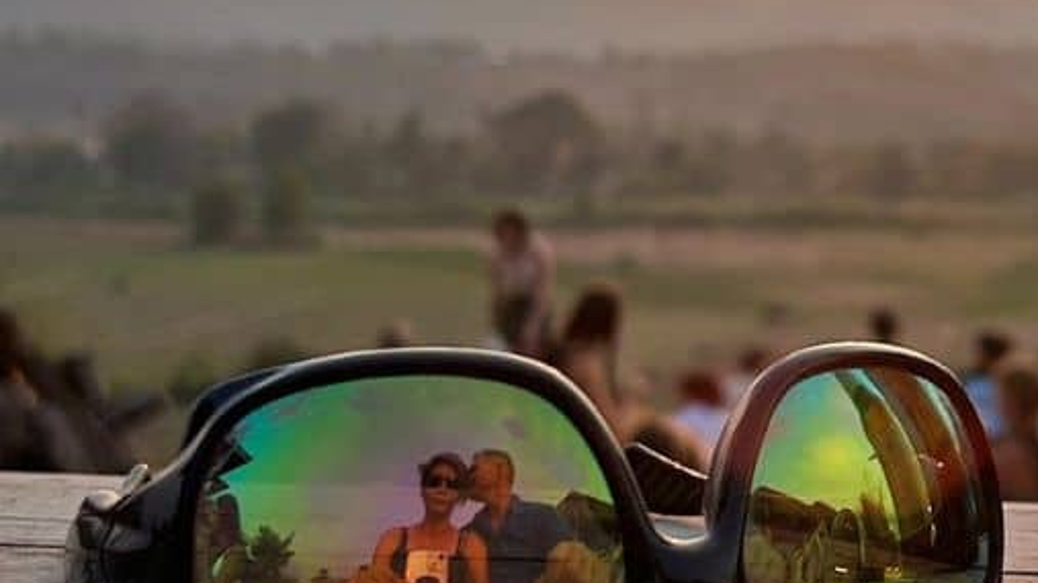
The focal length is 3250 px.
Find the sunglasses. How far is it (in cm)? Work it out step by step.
Pixel: (566, 534)
Edges: (66, 551), (991, 502)
Apparent span = sqrt((991 - 66)**2 + (551 - 502)**2) = 926 px
Physical span ~ 13.5 cm
Depth = focal length * physical span / apparent span = 3250 * 13.5 / 926 = 47.4 cm
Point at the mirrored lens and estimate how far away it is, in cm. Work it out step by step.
Pixel: (404, 526)
Edges: (195, 534), (617, 518)
Apparent span = sqrt((617 - 195)**2 + (534 - 518)**2) = 422 px
Physical span ~ 6.1 cm
Depth = focal length * physical span / apparent span = 3250 * 6.1 / 422 = 47.0 cm
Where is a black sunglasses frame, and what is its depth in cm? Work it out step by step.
Pixel: (656, 563)
Edges: (66, 547), (991, 498)
Apparent span = sqrt((991 - 66)**2 + (547 - 498)**2) = 926 px
Physical span ~ 13.5 cm
Depth = focal length * physical span / apparent span = 3250 * 13.5 / 926 = 47.4 cm
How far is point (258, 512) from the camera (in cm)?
47.0
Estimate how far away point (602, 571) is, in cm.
47.0
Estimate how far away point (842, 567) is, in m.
0.484
